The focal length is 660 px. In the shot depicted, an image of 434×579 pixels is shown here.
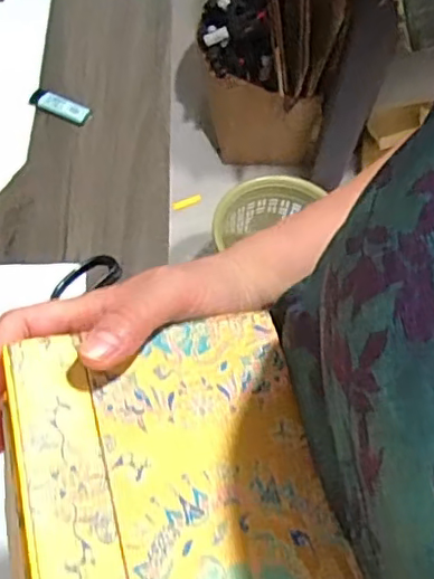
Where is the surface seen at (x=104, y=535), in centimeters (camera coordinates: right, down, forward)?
(-4.3, 9.3, 24.9)

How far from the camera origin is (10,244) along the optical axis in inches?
27.46

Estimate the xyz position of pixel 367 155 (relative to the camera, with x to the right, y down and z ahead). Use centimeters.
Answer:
(36.1, -32.3, 161.0)

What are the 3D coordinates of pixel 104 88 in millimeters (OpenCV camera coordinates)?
(-142, -253, 816)

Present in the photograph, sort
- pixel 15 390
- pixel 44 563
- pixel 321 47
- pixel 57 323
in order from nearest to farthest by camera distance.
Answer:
pixel 44 563, pixel 15 390, pixel 57 323, pixel 321 47

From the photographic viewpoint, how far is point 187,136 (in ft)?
5.678

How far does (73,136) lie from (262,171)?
972 mm

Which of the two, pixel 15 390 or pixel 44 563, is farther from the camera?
pixel 15 390

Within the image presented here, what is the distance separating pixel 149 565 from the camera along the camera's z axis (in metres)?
0.248

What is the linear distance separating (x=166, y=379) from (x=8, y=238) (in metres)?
0.469

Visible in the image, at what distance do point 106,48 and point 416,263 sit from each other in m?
0.752

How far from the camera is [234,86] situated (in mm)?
1517

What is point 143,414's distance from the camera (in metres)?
0.279

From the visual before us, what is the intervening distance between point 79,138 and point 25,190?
0.326 ft

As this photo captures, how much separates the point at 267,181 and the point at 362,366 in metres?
1.153

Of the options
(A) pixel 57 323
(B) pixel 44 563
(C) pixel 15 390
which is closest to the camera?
(B) pixel 44 563

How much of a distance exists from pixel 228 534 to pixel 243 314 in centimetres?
10.2

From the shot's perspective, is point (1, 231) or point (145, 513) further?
point (1, 231)

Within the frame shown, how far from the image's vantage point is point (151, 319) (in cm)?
28.4

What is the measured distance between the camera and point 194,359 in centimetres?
29.9

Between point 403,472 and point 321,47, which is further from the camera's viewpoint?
point 321,47

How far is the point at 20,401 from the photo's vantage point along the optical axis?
10.58 inches

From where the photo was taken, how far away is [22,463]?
10.04 inches
